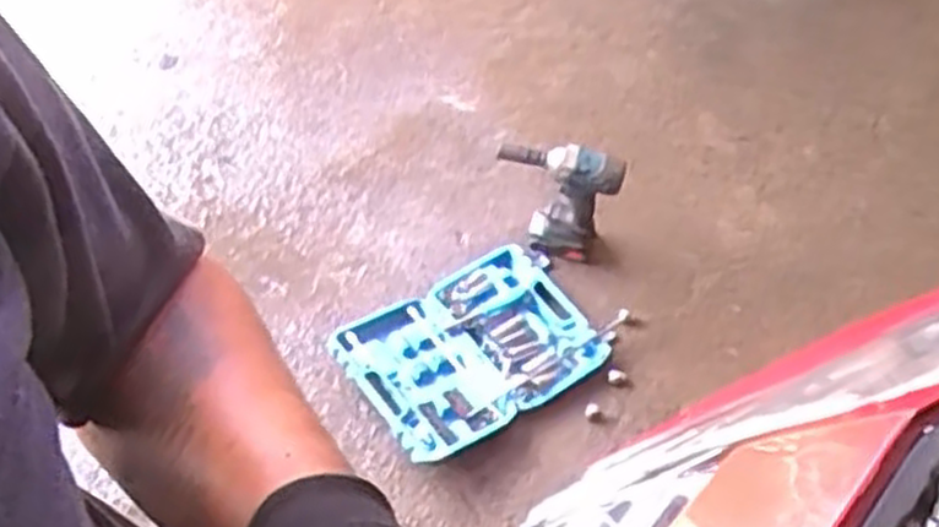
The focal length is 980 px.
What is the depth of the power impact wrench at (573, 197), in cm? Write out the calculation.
Edges: (498, 159), (620, 159)
Actual size parallel to the image plane ≈ 20.4 cm
Size in the image = 620 − 498 = 122 px
Depth = focal length × actual size / size in the image = 980 × 20.4 / 122 = 163.9 cm
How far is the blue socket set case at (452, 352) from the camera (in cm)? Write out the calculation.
Edges: (370, 404), (574, 302)
Actual size parallel to the image plane ≈ 36.9 cm
Size in the image = √((574 − 370)² + (404 − 302)²) = 228 px
Depth = focal length × actual size / size in the image = 980 × 36.9 / 228 = 158.6 cm
